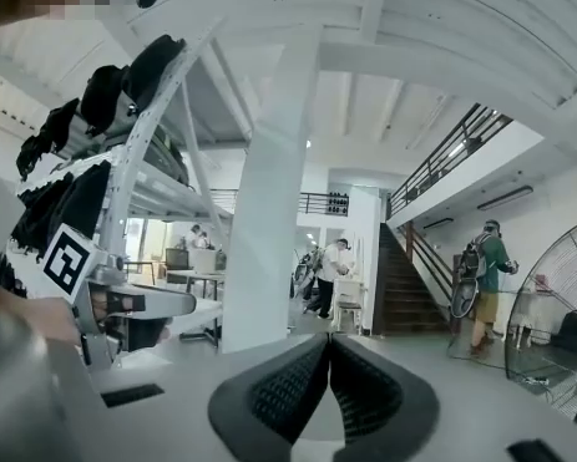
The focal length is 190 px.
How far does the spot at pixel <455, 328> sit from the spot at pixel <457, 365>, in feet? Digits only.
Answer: 4.4
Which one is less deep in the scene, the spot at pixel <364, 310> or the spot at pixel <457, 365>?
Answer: spot at pixel <457, 365>
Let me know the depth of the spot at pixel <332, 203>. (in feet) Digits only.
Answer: 21.4
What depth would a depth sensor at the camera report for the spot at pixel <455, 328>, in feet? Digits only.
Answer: 6.6
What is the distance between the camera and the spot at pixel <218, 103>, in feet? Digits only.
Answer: 2.3
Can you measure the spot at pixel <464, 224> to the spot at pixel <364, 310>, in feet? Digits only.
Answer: 11.5
